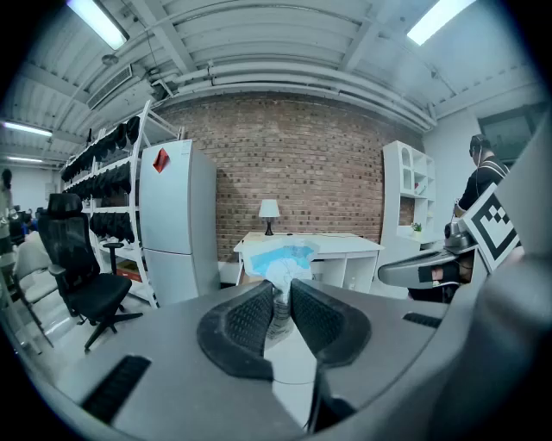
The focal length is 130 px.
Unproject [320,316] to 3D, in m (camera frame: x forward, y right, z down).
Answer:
(0.070, 0.027, 0.063)

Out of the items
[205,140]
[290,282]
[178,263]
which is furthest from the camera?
[205,140]

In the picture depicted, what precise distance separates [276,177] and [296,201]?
0.359 meters

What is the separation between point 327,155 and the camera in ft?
4.660

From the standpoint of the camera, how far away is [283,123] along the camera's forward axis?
1.340 meters

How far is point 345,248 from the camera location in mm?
953

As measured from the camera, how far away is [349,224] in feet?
5.029

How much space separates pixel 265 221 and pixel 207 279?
853 mm

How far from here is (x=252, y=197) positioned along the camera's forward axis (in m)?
1.418

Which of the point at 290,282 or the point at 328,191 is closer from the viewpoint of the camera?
the point at 290,282

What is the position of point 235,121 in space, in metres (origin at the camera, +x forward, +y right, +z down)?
(1.297, -0.501, -1.175)

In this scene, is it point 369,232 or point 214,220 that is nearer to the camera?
point 214,220

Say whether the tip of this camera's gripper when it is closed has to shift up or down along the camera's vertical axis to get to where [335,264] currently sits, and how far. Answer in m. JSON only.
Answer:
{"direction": "down", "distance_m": 0.377}

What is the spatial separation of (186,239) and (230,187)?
0.767m

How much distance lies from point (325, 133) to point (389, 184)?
1073 millimetres

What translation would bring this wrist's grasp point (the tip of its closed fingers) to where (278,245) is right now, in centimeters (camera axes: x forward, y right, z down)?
(0.8, -0.8, -2.9)

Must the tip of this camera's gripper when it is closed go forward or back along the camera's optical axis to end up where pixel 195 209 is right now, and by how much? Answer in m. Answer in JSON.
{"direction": "forward", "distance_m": 0.814}

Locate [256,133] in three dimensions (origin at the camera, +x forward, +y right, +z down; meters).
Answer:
(1.334, -0.246, -0.998)

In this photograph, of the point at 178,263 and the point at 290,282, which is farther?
the point at 178,263

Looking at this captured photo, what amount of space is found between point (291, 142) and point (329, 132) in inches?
20.70

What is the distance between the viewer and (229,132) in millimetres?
1310

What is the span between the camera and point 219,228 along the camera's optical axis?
142.9 cm

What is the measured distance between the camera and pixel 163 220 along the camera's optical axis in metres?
0.797

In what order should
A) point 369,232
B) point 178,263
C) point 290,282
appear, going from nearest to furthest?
point 290,282
point 178,263
point 369,232

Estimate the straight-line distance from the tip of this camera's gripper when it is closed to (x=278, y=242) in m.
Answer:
0.034

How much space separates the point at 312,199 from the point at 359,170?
0.762 meters

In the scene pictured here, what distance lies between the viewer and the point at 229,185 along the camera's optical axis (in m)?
1.385
